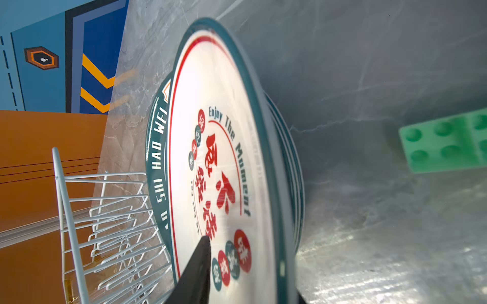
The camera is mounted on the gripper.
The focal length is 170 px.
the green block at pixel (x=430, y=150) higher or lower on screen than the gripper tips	Higher.
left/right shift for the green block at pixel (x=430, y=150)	86 millimetres right.
